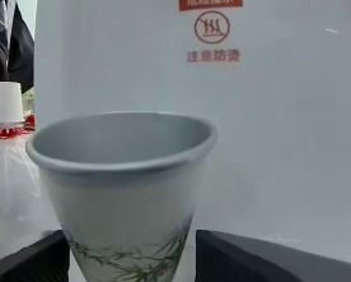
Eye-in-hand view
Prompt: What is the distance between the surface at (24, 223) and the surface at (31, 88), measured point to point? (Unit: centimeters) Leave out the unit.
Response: 54.1

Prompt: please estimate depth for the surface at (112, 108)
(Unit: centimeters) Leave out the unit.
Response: 11.3

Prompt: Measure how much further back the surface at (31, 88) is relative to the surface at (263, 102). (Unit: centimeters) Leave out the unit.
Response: 45.0

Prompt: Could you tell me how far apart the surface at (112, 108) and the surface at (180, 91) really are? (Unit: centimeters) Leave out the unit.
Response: 4.3

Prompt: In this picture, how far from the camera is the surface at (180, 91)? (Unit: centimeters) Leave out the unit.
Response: 10.4

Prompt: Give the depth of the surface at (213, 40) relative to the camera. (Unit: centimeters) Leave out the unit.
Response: 9.6

